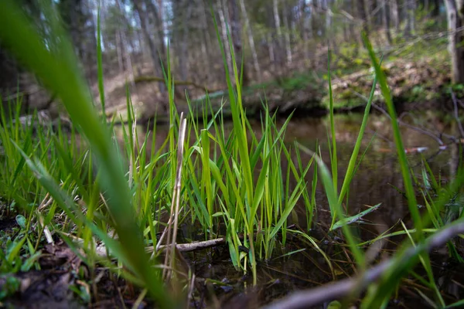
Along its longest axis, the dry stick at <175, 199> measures 240 millimetres.
